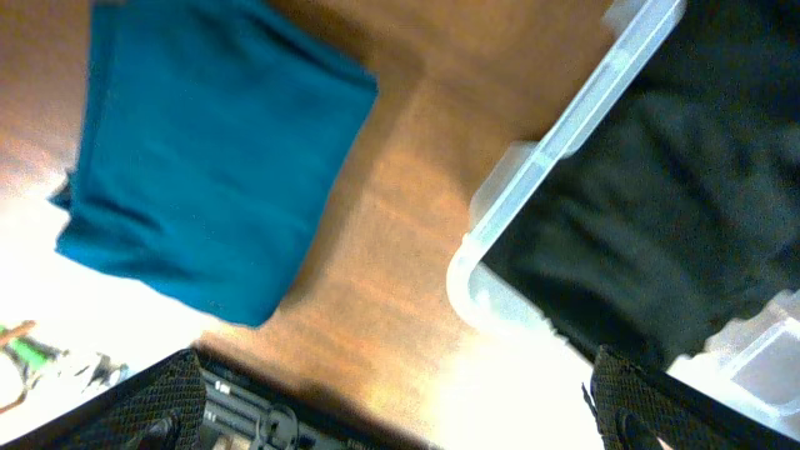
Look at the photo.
The vertical direction in the picture that takes the teal garment @ <229, 105> to the black garment @ <648, 245> is down.
The gripper backs away from the teal garment @ <229, 105> by moving to the right.
To place the black garment @ <648, 245> at the teal garment @ <229, 105>, the robot would have to move it horizontally to the left in the image.
